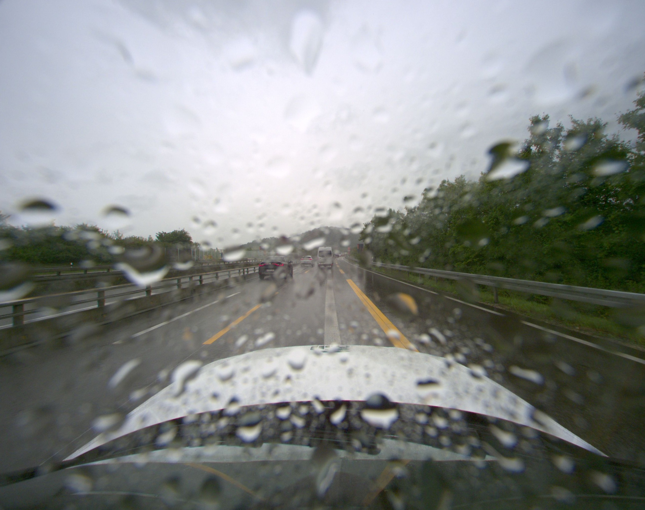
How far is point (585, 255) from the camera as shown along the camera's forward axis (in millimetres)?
8304

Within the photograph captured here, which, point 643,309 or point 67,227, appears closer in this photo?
point 643,309

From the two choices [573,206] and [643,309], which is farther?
[573,206]

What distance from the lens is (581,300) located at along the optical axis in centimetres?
501

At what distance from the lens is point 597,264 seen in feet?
26.3

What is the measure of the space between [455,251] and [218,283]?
49.4 ft

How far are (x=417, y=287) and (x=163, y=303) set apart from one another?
9957 millimetres

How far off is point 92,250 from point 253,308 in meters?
48.6

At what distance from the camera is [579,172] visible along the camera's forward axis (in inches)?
337

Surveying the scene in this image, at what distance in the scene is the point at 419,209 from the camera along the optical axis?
21394mm

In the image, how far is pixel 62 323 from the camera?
4813 millimetres

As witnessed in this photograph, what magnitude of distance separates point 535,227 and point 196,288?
14.3 meters

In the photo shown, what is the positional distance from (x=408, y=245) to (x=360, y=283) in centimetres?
4306

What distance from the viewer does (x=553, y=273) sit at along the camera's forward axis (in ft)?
30.7

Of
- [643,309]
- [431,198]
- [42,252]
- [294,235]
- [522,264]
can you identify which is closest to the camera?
[643,309]

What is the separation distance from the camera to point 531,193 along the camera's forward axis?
35.2ft

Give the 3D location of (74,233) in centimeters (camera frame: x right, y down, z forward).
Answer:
(-3965, -311, 3786)

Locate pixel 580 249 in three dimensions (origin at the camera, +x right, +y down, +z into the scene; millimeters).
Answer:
(8544, -127, 8136)

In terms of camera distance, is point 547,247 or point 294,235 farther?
point 294,235

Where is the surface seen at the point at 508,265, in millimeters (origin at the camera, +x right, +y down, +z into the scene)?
(8841, 551, 11752)

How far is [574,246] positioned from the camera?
8223 millimetres

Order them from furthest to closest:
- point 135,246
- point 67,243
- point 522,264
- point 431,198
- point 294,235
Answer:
point 294,235 > point 135,246 > point 67,243 > point 431,198 > point 522,264

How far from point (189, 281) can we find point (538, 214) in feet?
46.9
